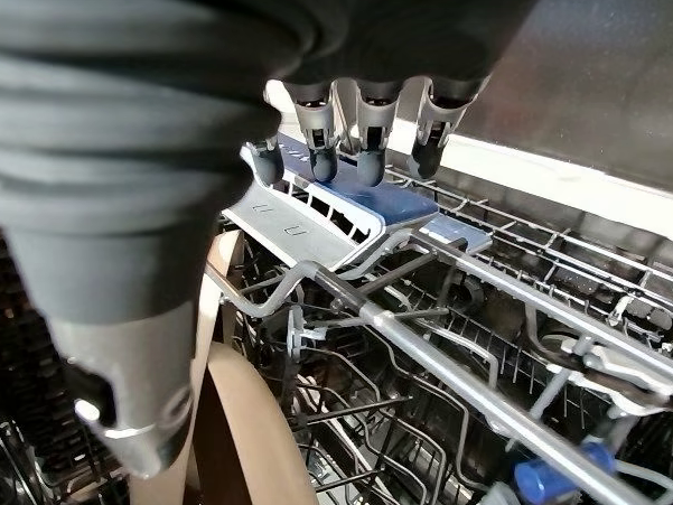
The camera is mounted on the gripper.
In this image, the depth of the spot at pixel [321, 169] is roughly 18.6 centimetres.
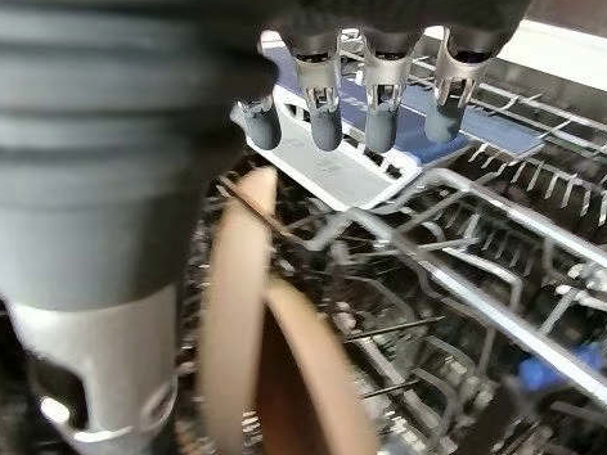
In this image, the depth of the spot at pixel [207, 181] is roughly 6.2 centimetres.
